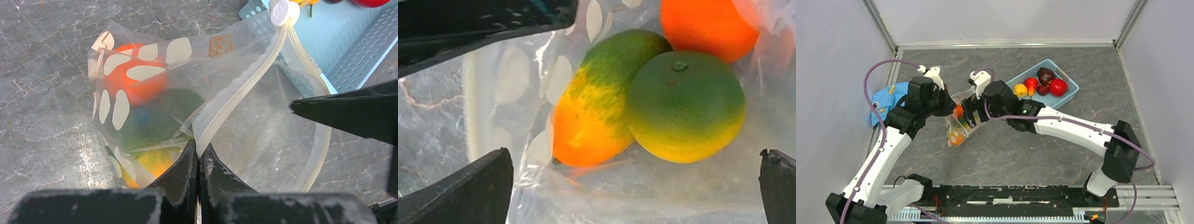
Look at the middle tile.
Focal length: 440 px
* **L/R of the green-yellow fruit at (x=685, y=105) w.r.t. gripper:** right
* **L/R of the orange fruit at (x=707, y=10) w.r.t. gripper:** right
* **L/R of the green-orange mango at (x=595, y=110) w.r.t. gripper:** left
